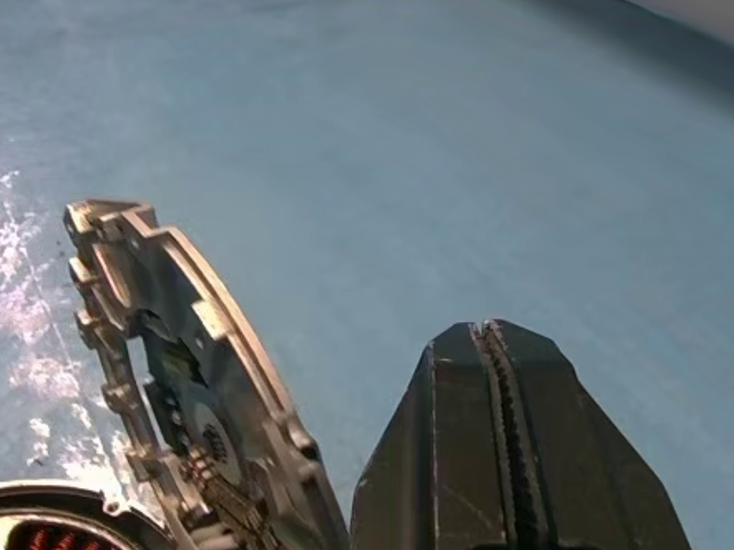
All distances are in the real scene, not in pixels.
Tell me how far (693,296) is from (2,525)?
29.3cm

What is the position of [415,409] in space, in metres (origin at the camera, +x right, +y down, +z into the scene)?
(0.006, 0.015, 0.075)

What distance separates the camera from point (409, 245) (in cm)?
31.4

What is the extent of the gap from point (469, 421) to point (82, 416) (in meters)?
0.19

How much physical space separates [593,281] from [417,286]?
3.48 inches

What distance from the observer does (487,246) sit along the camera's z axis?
1.051 feet

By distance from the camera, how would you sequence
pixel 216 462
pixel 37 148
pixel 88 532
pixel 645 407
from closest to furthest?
pixel 216 462
pixel 88 532
pixel 645 407
pixel 37 148

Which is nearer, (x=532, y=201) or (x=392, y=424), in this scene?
(x=392, y=424)

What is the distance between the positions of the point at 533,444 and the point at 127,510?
130 mm

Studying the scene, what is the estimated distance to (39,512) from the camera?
0.17 meters

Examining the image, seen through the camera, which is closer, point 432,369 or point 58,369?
point 432,369

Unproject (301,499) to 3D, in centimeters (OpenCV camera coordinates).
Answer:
(-0.9, 3.2, 9.3)

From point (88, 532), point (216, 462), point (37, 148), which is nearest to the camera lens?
point (216, 462)

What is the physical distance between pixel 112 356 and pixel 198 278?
6.2 cm

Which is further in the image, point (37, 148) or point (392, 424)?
point (37, 148)

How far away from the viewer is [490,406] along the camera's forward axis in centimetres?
7.2

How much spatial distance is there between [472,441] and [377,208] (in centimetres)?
27.0

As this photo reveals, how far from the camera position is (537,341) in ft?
0.27

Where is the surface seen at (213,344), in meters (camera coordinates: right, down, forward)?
(-0.023, 0.011, 0.102)

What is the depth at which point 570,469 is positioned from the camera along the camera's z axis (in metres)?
0.06

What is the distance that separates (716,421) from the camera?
25.7cm

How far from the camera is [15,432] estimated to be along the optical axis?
221 millimetres

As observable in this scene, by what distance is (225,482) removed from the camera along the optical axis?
130 mm
